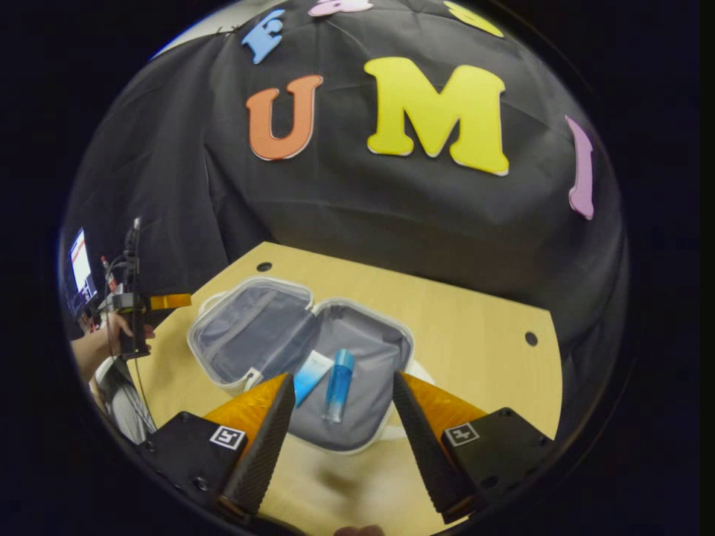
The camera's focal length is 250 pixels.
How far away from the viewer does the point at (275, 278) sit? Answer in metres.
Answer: 0.560
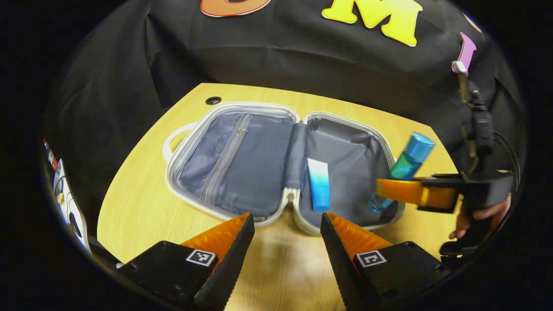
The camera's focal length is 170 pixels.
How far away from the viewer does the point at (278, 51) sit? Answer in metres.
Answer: 0.435
